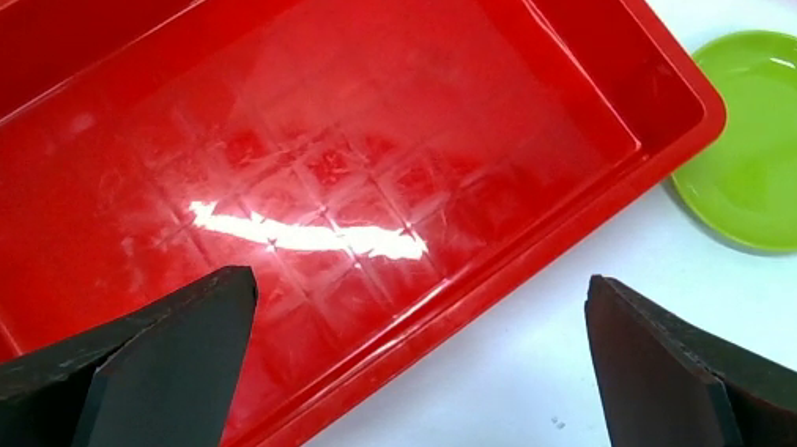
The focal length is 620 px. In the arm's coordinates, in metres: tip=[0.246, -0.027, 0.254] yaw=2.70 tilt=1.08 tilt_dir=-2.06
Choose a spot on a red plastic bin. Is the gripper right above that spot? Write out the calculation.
Red plastic bin: pixel (355, 68)
Where the gripper would land: (399, 319)
Gap right in the image: about -0.034 m
Gap up in the image: about 0.162 m
Image right, in the arm's axes = (cos(yaw), sin(yaw)) = (cos(2.70), sin(2.70)) = (-0.904, 0.427)
Image up, in the arm's axes = (-sin(yaw), cos(yaw)) = (-0.427, -0.904)
Move = gap right * image right + gap up * image up = -0.034 * (-0.904, 0.427) + 0.162 * (-0.427, -0.904) = (-0.038, -0.161) m
New position = tip + move = (0.246, -0.027) + (-0.038, -0.161) = (0.208, -0.188) m
Length of the move = sqrt((-0.038)^2 + (-0.161)^2) = 0.165 m
Lined up (within 0.02 m)? 0.165 >= 0.02, so no
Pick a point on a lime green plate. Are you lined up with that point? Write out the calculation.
Lime green plate: pixel (785, 178)
Where the gripper would land: (399, 319)
Gap right in the image: about 0.256 m
Gap up in the image: about 0.097 m
Image right, in the arm's axes = (cos(yaw), sin(yaw)) = (cos(2.70), sin(2.70)) = (-0.904, 0.427)
Image up, in the arm's axes = (-sin(yaw), cos(yaw)) = (-0.427, -0.904)
Move = gap right * image right + gap up * image up = 0.256 * (-0.904, 0.427) + 0.097 * (-0.427, -0.904) = (-0.273, 0.022) m
New position = tip + move = (0.246, -0.027) + (-0.273, 0.022) = (-0.027, -0.005) m
Length of the move = sqrt((-0.273)^2 + 0.022^2) = 0.274 m
Lined up (within 0.02 m)? 0.274 >= 0.02, so no
